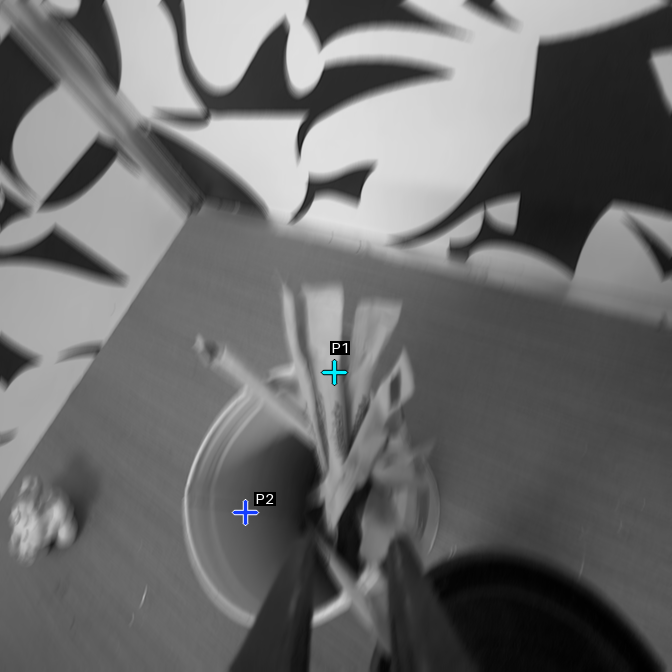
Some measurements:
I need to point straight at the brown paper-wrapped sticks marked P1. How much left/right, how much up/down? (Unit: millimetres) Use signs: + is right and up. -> [-9, 17]
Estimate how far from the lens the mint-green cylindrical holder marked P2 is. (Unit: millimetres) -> 207
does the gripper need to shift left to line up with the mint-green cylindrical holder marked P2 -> yep
